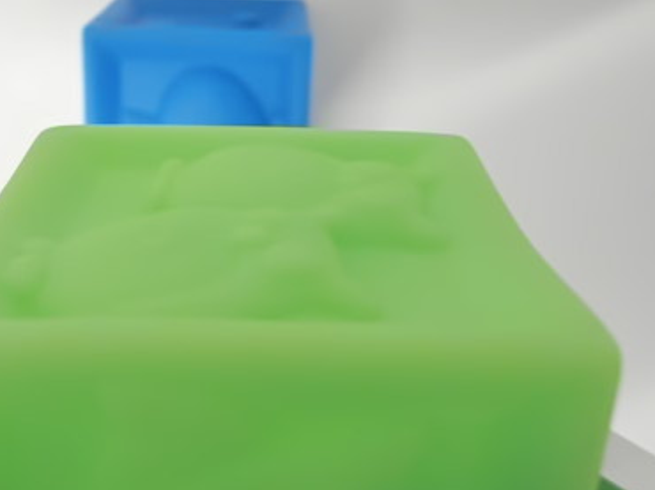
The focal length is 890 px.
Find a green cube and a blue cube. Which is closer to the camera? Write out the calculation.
Green cube: at (422, 393), depth ≈ 7.1 cm
Blue cube: at (167, 57), depth ≈ 21.3 cm
Depths: 7.1 < 21.3
Closer: green cube
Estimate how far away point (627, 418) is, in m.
0.30
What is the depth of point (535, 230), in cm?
28.0
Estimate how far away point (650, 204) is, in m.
0.28
